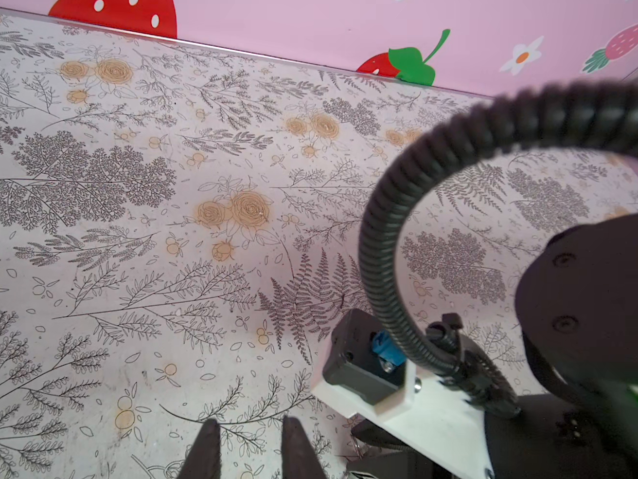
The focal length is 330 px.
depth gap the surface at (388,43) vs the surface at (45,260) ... 32.3 cm
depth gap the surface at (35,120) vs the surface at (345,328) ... 10.0 cm
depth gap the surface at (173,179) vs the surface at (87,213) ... 5.3 cm
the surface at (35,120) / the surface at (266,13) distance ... 32.1 cm
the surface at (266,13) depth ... 44.8 cm
